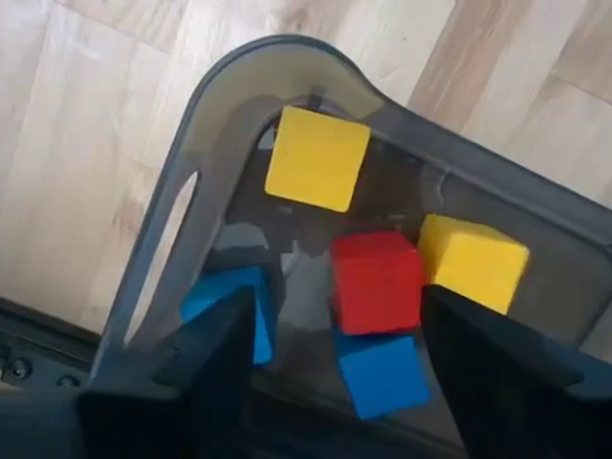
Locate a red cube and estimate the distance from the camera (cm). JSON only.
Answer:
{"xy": [376, 281], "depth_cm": 14.6}

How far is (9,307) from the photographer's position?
0.18 meters

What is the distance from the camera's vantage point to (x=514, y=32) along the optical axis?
6.42 inches

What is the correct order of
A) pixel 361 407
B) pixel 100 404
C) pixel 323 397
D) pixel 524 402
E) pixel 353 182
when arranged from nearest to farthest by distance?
pixel 100 404
pixel 524 402
pixel 353 182
pixel 361 407
pixel 323 397

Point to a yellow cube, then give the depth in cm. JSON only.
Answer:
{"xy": [319, 156], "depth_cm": 13.8}

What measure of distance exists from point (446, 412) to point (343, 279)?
0.11 metres

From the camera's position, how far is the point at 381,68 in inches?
6.50

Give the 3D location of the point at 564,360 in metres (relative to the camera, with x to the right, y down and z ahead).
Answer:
(0.041, 0.021, 0.066)

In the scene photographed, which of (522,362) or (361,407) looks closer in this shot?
(522,362)

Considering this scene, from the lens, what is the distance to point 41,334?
0.17 m

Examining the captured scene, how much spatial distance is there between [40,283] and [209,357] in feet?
0.51

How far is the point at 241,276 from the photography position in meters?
0.17

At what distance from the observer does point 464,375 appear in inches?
3.22

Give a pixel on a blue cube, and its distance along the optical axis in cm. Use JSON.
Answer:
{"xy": [381, 374], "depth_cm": 15.8}

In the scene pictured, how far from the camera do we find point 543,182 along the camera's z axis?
179 millimetres

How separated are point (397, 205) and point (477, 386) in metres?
0.11

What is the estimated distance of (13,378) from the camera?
17.1cm

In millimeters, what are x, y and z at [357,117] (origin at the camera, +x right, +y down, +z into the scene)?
(21, -45, 169)

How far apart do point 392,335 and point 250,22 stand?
0.433ft

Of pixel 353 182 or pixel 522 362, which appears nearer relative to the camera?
pixel 522 362
